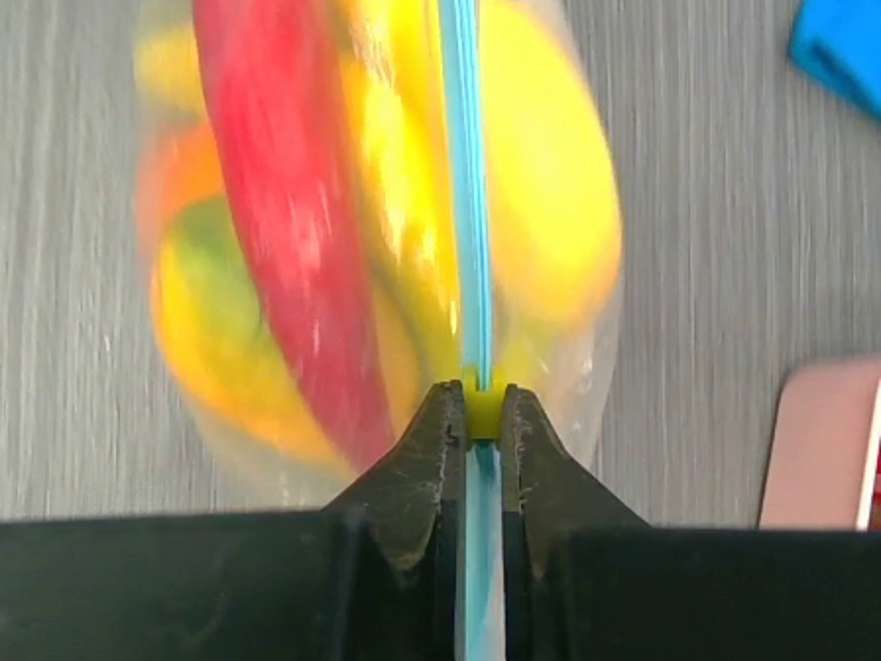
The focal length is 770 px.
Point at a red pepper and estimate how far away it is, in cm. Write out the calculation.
Pixel: (260, 12)
Endpoints: (229, 194), (349, 173)
Size in pixels = √((349 - 229)² + (194 - 173)²) = 122 px
True size ≈ 2.6 cm
Depth = focal length × true size / size in pixels = 770 × 2.6 / 122 = 16.4 cm
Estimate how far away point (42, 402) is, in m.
0.310
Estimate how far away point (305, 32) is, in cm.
17.2
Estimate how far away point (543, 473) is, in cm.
10.0
